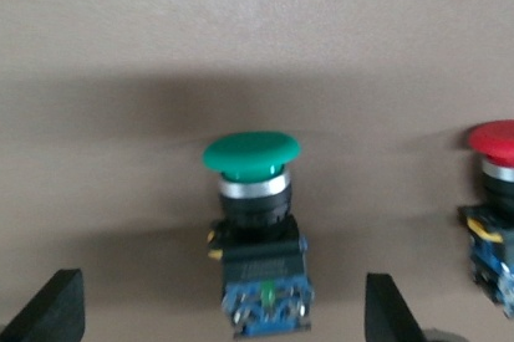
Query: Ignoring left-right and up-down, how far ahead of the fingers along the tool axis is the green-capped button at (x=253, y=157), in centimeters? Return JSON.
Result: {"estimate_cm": 3.4}
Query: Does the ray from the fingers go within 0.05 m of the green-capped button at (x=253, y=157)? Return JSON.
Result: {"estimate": true}
